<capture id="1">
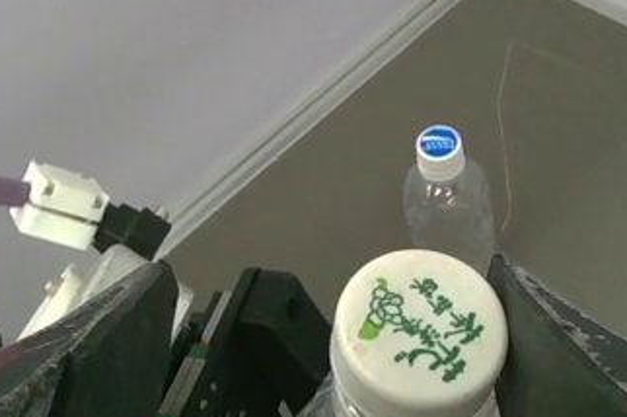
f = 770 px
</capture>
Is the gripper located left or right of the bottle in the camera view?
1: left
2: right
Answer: 1
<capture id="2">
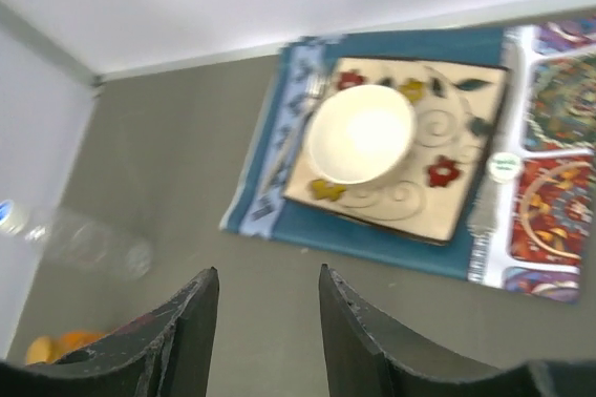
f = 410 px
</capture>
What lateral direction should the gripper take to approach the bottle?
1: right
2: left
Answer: 2
